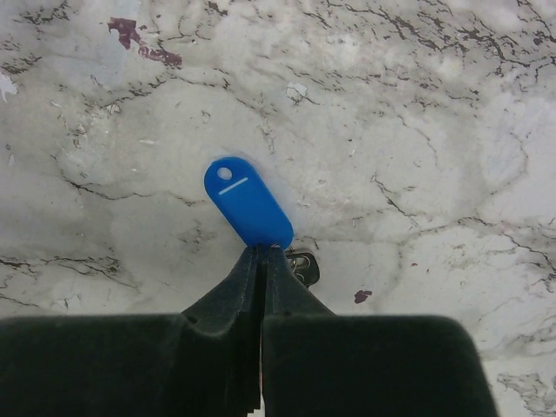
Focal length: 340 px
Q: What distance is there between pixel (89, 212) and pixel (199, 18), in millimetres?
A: 88
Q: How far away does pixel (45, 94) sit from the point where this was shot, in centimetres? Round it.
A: 12
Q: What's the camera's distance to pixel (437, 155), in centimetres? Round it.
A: 14
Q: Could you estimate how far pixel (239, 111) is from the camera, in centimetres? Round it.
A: 13
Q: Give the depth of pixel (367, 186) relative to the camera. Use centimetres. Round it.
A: 15
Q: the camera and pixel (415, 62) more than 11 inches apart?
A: no
